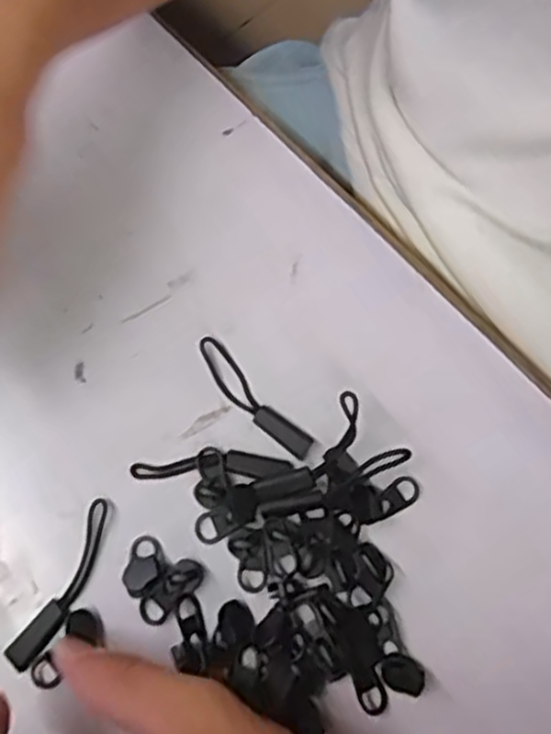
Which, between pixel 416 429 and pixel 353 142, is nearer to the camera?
pixel 416 429

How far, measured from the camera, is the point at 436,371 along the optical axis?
0.291 meters

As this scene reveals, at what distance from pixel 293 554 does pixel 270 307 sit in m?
0.094

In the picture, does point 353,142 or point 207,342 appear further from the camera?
point 353,142

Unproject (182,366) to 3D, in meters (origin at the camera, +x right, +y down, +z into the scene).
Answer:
(-0.040, -0.003, 0.291)

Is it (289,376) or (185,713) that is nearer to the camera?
(185,713)

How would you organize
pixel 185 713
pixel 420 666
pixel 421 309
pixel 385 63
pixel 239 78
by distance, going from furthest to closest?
pixel 239 78
pixel 385 63
pixel 421 309
pixel 420 666
pixel 185 713

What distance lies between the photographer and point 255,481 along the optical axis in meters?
0.277

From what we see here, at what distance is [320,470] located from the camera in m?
0.273

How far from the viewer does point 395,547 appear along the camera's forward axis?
275 mm

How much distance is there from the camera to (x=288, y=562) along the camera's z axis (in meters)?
0.272

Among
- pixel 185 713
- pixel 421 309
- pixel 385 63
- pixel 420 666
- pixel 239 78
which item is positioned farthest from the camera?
pixel 239 78

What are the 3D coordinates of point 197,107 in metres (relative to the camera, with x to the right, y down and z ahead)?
(-0.038, -0.125, 0.316)

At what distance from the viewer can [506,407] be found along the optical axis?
290 mm

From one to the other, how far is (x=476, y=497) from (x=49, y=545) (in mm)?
160

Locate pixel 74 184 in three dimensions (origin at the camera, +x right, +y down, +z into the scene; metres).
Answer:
(-0.093, -0.084, 0.304)

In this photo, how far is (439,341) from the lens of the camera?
0.964ft

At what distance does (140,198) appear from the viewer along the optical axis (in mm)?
309

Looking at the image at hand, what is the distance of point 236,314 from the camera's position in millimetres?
297

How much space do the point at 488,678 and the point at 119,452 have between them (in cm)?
14.9

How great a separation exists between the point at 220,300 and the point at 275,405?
0.163 ft

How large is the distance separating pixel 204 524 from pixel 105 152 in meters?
0.167
